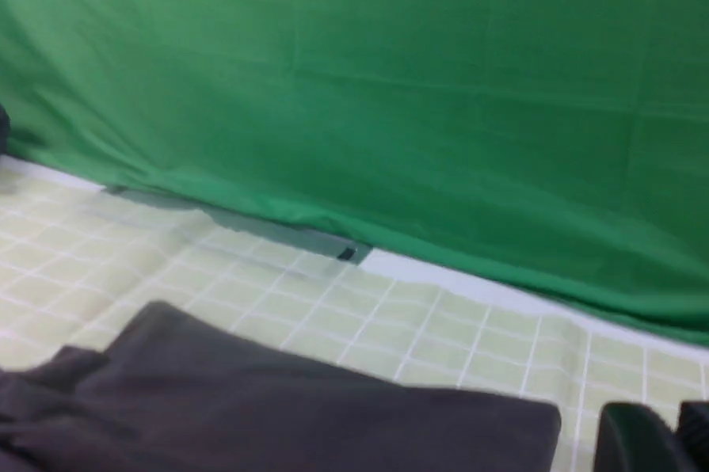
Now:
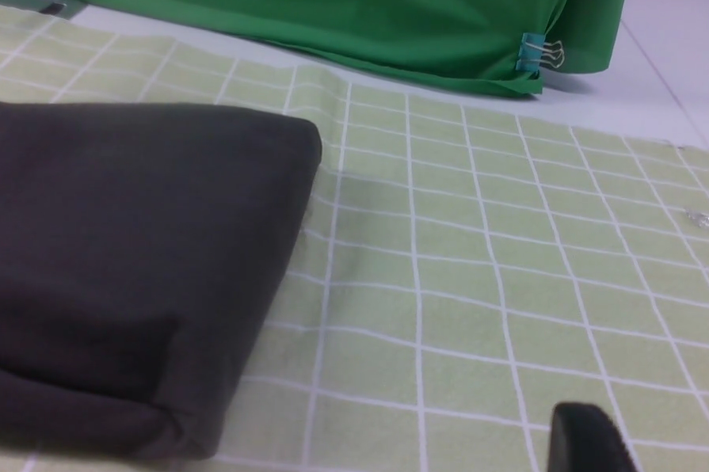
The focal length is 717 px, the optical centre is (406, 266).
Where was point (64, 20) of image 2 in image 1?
[355, 266]
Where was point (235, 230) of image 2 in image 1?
out of view
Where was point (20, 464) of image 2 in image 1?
out of view
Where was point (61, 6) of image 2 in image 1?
[353, 251]
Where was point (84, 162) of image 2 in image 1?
[369, 447]
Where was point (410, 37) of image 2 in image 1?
[652, 290]
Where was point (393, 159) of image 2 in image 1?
hidden
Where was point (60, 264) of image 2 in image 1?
out of view
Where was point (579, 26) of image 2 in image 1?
out of view
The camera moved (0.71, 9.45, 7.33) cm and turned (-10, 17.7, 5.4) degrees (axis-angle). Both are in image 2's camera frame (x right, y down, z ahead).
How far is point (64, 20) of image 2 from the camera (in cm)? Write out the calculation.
Match in image 1: (355, 266)
Lens distortion: small
With the camera's turn undone = (355, 266) rotated by (10, -17.7, -5.4) degrees = (111, 150)
Shift in y = 150 - 20 = 130 px
Pixels from centre = 150 - 266 = -116 px
Depth = (focal length * move down - pixels from centre * move ahead) / shift = (717 * 9.45 - (-116) * 7.33) / 130 = (6775.65 - (-850.28)) / 130 = 7625.93 / 130 = 58.7 cm
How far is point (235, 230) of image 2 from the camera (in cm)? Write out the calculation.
Match in image 1: out of view, so can't triangulate
Estimated depth ≈ 33.2 cm
